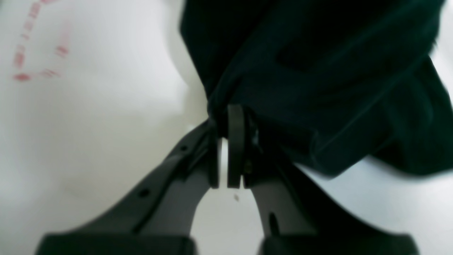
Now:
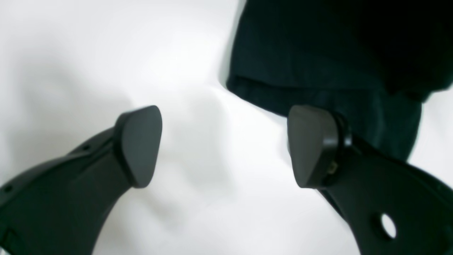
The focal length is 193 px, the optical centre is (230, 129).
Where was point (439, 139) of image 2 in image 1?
out of view
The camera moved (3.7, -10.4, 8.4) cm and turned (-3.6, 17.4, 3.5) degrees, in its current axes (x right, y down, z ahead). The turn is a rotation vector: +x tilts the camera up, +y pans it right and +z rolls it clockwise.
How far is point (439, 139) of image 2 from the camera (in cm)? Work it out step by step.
Same point in image 1: out of view, so can't triangulate
Estimated depth ≈ 24.1 cm
